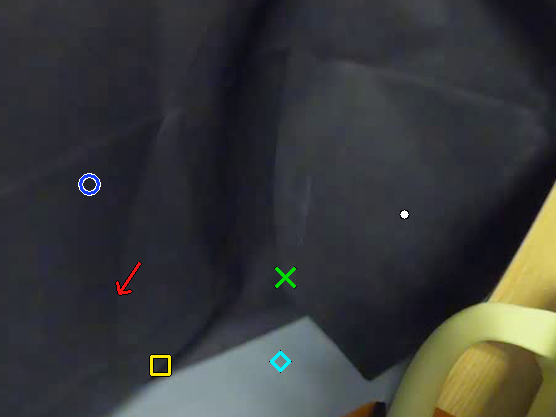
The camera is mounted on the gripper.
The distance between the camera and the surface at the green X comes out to 73 centimeters.
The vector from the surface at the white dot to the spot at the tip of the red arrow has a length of 46 centimeters.
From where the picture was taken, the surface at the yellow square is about 72 centimeters away.
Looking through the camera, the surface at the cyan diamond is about 82 centimeters away.
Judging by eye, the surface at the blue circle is 43 centimeters from the camera.
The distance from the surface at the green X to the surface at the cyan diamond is 26 centimeters.
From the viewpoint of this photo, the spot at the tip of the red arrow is 55 centimeters away.
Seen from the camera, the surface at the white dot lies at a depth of 58 centimeters.
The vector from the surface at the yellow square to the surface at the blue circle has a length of 47 centimeters.
